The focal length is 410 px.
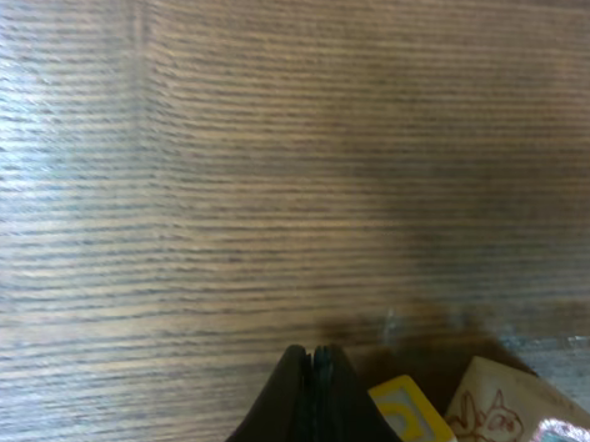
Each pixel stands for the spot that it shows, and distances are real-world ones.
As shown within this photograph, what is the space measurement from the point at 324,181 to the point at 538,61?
0.071 meters

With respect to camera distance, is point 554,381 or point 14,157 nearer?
point 14,157

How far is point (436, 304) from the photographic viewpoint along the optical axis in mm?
120

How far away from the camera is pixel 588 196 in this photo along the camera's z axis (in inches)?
4.75

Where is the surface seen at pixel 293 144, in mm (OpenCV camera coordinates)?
(0, -20, 107)

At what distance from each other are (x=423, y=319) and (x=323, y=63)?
0.258ft

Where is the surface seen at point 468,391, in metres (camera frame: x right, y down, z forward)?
(0.053, 0.052, 0.119)

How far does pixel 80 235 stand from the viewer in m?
0.104

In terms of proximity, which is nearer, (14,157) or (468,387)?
(14,157)

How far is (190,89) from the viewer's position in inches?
4.02

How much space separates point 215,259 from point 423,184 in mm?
61

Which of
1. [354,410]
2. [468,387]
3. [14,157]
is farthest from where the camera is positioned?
[468,387]

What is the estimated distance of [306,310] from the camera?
0.115 m

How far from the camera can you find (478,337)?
124 mm

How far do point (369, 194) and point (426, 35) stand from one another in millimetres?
46

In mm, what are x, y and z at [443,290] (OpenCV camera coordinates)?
(45, 21, 119)

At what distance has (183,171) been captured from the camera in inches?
4.13

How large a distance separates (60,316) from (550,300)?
0.470 ft

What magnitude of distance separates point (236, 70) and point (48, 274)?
0.070 m

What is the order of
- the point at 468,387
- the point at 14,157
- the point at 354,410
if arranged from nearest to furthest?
the point at 354,410 < the point at 14,157 < the point at 468,387

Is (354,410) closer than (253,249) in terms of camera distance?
Yes

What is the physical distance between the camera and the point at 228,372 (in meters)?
0.115

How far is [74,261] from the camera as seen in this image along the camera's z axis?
105 mm
